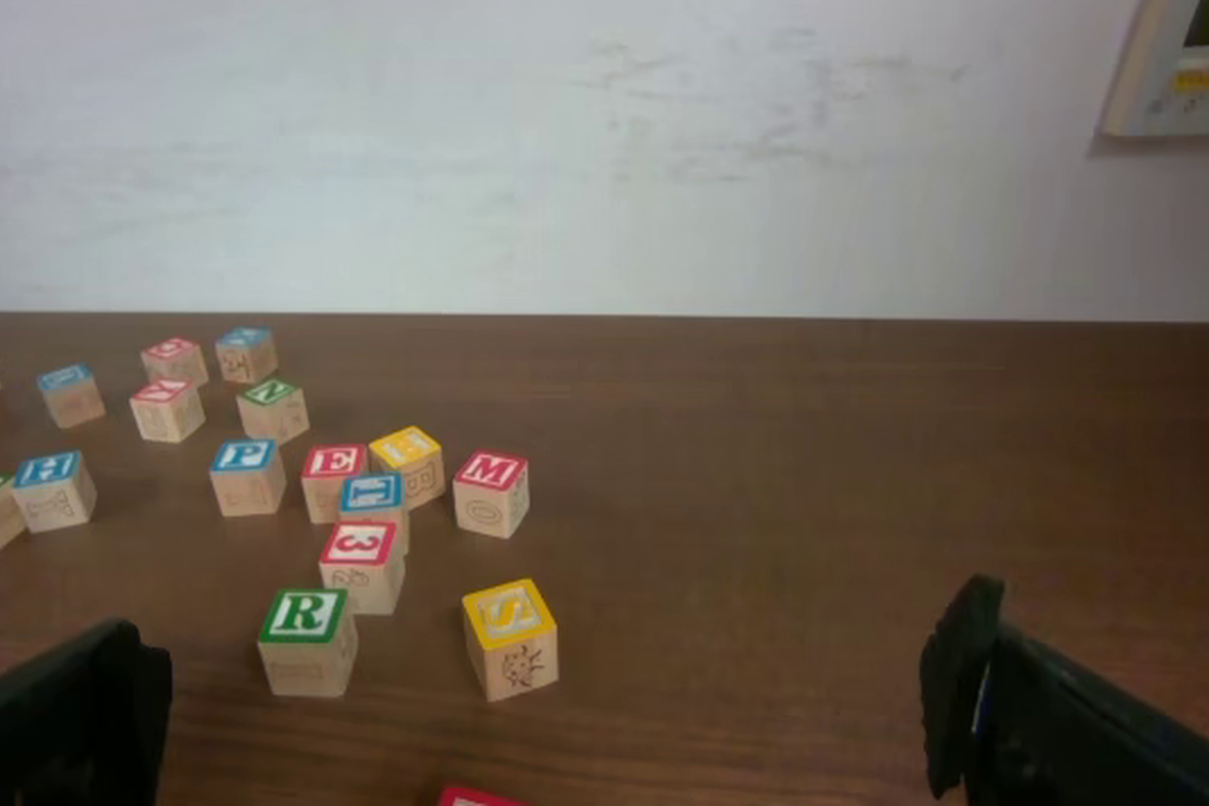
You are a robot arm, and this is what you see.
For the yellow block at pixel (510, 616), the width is 2.9 cm.
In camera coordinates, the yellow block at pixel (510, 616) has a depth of 29.2 cm.
